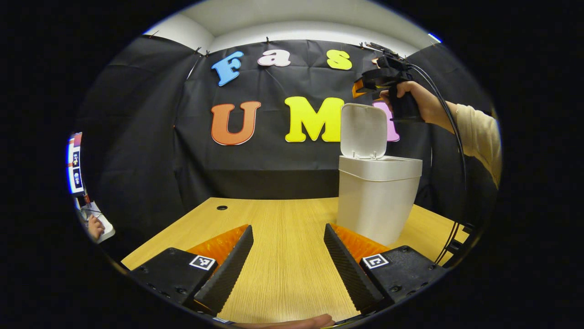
Camera distance of the bin at pixel (376, 196)? Report lengths in mm. Roughly is fine. Leave out the unit.
247
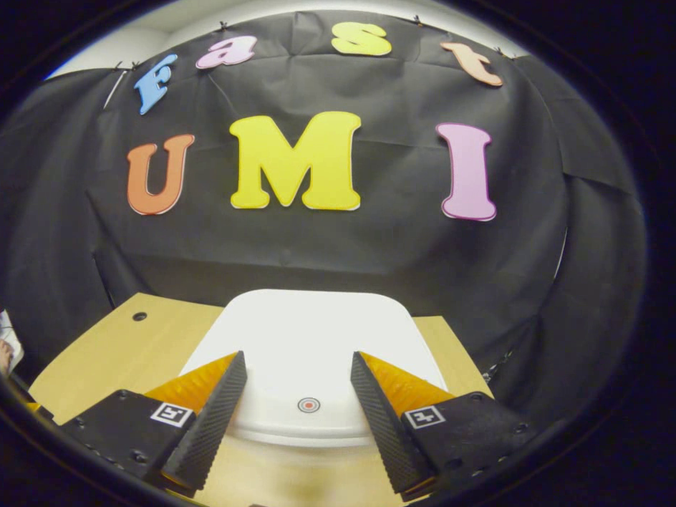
Camera distance of pixel (457, 202)? Report lengths in mm. Roughly is fine. Leave out the unit.
522
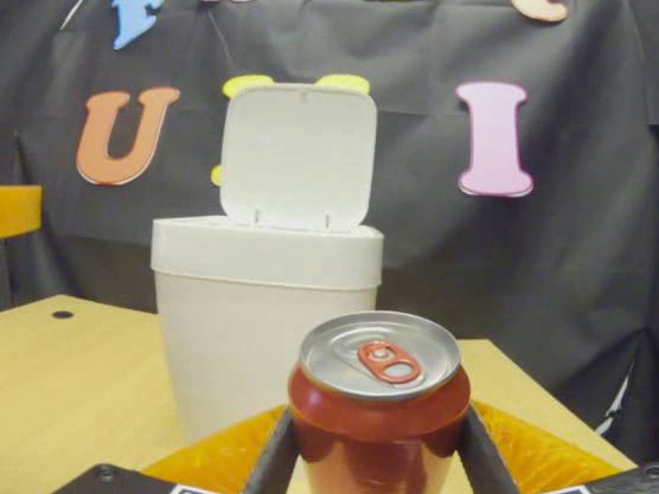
Camera distance of pixel (363, 483)? Report lengths in mm. Roughly is fine. Leave out the unit.
106
